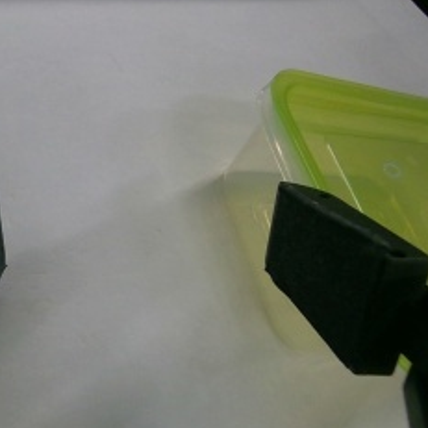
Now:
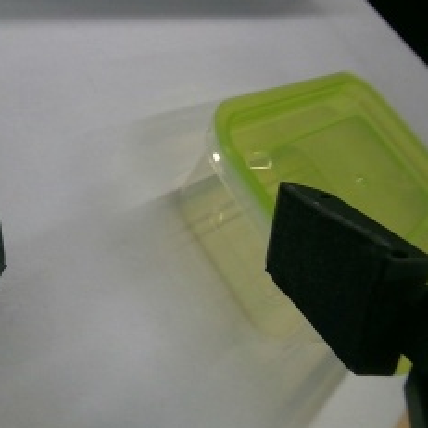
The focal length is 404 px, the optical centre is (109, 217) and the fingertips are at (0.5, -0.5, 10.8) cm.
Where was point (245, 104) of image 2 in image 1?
[306, 80]
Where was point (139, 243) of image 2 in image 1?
[180, 234]
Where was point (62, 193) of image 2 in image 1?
[91, 180]
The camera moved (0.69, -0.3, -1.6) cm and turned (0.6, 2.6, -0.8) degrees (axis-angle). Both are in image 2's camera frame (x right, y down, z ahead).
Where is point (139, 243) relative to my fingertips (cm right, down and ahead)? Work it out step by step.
In image 1: (180, 234)
Lens distortion: small
Without the rotation = (180, 234) rotated by (-0.6, -2.6, 0.8) degrees = (161, 239)
Shift in x = 161 - 139 = 22 px
Pixels from centre = 161 - 109 = 52 px
Depth = (focal length * move right - pixels from centre * move ahead) / shift = (404 * 0.69 - 52 * (-1.6)) / 22 = (278.76 - (-83.2)) / 22 = 361.96 / 22 = 16.5 cm
Right of the camera = (x - centre x) * depth / focal length = (139 - 109) * 16.5 / 404 = 1.2 cm
Down from the camera = (y - centre y) * depth / focal length = (243 - 217) * 16.5 / 404 = 1.1 cm
Offset = (right, down, depth) - fingertips = (1.2, 1.1, 16.5) - (0.5, -0.5, 10.8) = (0.7, 1.6, 5.7) cm
Would closing now pinch that exact spot? no
